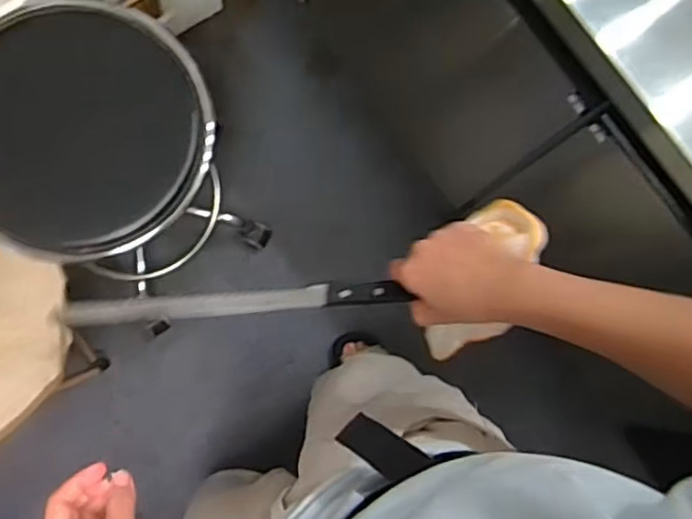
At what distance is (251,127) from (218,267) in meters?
0.429

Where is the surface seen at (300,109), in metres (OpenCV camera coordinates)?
(-0.113, -0.372, 1.618)

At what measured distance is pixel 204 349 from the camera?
1.443 meters

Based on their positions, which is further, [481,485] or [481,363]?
[481,363]

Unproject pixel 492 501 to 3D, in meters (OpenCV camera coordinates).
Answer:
(0.067, 0.111, 0.301)

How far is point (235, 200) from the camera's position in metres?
1.709

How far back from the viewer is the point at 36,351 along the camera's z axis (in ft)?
3.495

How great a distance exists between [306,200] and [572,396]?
2.694 ft

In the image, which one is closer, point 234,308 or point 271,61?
point 234,308

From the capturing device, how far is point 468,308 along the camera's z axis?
506mm

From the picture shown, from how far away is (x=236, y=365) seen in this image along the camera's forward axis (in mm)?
1436

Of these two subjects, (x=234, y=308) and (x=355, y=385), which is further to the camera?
(x=355, y=385)

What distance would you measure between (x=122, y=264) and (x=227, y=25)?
63.2 cm

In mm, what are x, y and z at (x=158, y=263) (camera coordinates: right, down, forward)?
(-400, 9, 1393)

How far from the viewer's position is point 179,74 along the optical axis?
0.941 m

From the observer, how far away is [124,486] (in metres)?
0.488

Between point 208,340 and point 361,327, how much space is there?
0.340 m

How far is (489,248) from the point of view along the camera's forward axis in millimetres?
501

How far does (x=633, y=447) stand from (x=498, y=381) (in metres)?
0.343

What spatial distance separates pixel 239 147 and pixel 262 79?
182 mm

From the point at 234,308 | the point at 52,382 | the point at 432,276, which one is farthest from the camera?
the point at 52,382

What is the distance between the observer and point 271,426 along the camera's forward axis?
1.424m

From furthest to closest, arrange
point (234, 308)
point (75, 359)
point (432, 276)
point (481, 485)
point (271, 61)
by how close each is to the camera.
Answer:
1. point (271, 61)
2. point (75, 359)
3. point (234, 308)
4. point (432, 276)
5. point (481, 485)
